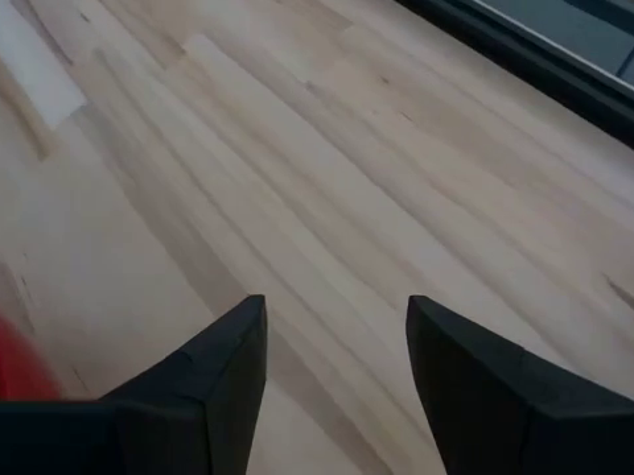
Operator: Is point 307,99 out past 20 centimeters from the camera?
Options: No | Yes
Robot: Yes
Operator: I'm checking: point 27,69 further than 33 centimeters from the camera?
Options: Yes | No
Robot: Yes
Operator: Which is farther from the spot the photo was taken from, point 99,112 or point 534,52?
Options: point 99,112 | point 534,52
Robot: point 99,112
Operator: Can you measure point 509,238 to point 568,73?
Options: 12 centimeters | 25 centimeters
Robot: 12 centimeters
